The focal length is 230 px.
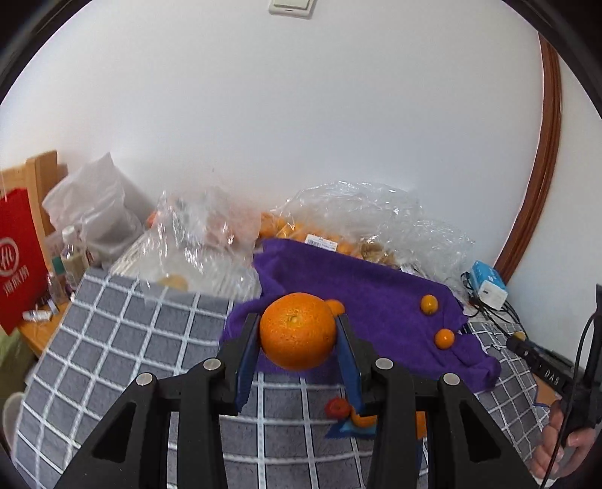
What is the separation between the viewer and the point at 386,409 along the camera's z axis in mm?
55

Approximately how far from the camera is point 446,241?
0.435 metres

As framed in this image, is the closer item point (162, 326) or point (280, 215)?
point (162, 326)

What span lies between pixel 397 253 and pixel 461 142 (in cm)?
33.3

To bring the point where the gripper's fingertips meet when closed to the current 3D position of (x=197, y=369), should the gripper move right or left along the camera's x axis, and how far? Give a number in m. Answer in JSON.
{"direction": "left", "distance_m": 0.035}

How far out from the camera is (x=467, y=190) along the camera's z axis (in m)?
0.454

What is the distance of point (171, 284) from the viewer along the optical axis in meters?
0.262

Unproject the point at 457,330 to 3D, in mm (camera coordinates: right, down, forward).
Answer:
(254, 111, 293)

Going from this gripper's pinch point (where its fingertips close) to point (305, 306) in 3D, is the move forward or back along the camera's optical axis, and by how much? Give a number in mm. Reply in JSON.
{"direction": "back", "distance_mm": 23}

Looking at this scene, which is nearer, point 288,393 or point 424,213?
point 288,393

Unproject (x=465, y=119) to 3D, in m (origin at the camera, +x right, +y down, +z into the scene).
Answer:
(0.399, -0.335, 0.362)

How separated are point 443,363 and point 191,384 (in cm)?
32.4

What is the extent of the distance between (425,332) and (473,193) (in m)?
0.416

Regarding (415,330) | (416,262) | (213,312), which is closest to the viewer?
(213,312)

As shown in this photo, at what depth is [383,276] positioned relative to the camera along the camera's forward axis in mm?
379

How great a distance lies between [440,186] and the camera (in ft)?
1.488

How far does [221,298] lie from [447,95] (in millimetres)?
608

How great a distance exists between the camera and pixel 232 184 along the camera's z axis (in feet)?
1.509

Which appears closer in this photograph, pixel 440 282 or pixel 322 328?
pixel 322 328

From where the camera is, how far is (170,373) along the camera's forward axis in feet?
0.585

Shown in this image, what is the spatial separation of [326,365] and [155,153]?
0.533 metres

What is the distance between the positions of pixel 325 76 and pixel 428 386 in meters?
0.494

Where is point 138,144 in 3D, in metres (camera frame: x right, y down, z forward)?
(-0.373, -0.273, 0.396)

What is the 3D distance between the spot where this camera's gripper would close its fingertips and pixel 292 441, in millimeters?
124

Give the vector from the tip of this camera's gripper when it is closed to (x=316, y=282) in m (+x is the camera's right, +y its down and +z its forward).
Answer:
(0.030, -0.002, 0.220)

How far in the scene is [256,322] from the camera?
109mm

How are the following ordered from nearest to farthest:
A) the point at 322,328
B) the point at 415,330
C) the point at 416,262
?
the point at 322,328 → the point at 415,330 → the point at 416,262
